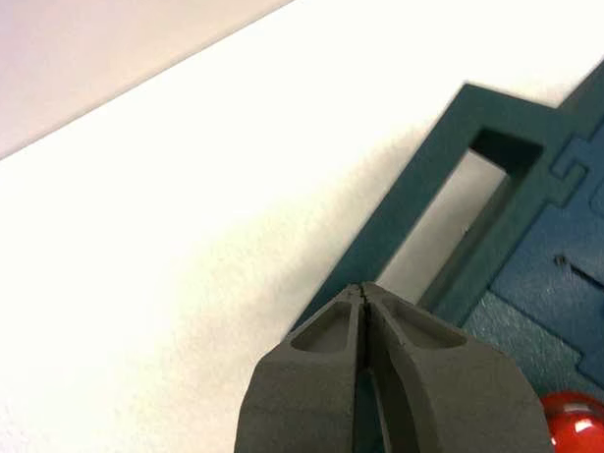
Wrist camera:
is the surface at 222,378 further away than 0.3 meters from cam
No.
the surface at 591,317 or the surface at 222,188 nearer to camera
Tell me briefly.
The surface at 591,317 is nearer the lens.
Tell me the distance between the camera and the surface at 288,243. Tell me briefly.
0.249 meters or so.
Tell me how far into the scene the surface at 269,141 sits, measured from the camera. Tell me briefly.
It's roughly 0.259 meters from the lens.
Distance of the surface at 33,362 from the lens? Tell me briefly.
Close to 0.276 meters.
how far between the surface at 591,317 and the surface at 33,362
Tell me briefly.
0.304 meters or so.
